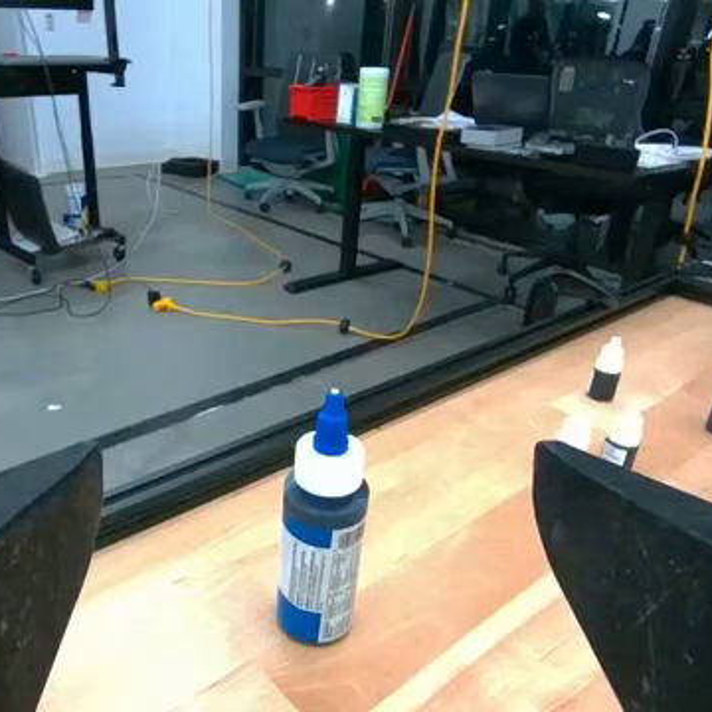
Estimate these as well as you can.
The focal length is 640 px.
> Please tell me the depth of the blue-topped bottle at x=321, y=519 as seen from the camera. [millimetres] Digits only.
247
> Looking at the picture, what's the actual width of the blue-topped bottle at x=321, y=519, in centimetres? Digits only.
3.2
